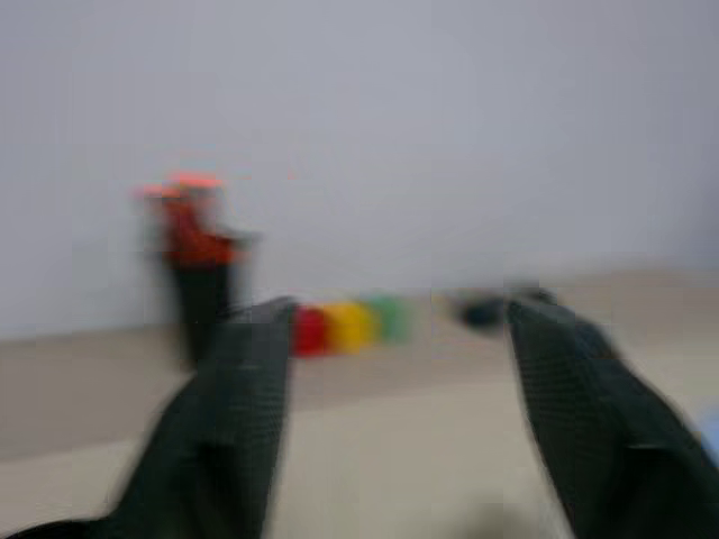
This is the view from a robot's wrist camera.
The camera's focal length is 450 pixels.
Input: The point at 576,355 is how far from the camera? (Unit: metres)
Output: 0.072
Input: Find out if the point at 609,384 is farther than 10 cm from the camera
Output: no
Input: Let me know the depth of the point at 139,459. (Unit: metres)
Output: 0.063
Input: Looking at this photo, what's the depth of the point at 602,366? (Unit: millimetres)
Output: 69
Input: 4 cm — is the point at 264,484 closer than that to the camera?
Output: no
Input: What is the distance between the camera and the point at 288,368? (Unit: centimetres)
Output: 9.6
